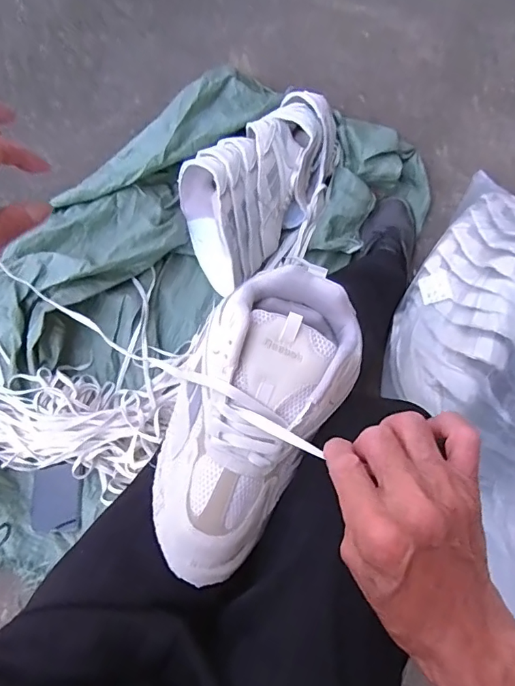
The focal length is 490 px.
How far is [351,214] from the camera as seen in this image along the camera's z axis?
836 millimetres

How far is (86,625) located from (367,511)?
9.98 inches

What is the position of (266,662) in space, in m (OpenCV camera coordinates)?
(0.006, 0.225, 0.342)

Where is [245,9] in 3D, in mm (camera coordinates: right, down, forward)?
(-26, -731, 1064)

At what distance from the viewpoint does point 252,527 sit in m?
0.378

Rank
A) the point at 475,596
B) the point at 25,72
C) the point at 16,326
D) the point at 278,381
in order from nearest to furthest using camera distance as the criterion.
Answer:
the point at 475,596 → the point at 278,381 → the point at 16,326 → the point at 25,72

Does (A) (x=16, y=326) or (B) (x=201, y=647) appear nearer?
(B) (x=201, y=647)

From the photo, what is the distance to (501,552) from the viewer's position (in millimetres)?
591

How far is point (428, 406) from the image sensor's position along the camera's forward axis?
2.077ft

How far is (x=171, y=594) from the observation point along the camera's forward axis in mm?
375

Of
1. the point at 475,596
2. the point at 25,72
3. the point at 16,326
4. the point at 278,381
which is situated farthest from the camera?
the point at 25,72

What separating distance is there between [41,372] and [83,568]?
448mm

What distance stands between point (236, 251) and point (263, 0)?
672mm

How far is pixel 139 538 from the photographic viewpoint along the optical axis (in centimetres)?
38.8

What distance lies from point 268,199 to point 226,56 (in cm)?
44.4

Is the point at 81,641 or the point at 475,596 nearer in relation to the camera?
the point at 475,596

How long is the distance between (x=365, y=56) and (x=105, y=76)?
1.830 ft

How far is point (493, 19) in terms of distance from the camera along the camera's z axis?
3.462 feet

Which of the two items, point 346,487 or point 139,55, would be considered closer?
point 346,487

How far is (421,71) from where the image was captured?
1.036 metres

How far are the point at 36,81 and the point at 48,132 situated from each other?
0.131 meters

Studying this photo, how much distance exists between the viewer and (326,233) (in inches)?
32.89

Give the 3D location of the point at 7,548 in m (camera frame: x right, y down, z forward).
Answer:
(-0.376, 0.309, 0.730)
